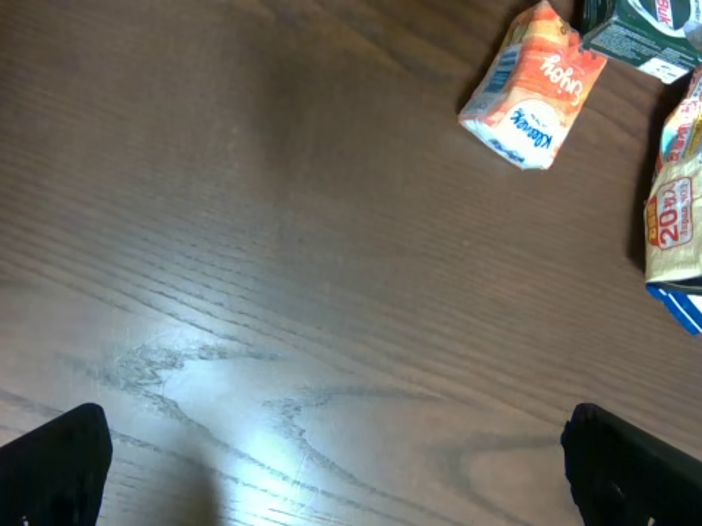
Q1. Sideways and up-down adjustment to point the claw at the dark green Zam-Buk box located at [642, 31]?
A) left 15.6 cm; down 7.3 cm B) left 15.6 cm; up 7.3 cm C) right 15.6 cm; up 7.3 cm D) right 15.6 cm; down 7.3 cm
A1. C)

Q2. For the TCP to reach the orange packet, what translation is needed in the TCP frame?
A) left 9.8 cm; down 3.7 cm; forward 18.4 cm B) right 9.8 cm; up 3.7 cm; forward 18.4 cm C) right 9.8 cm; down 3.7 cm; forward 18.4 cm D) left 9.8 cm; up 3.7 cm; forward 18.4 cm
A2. B)

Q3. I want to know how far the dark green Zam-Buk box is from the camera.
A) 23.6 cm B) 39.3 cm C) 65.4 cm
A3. A)

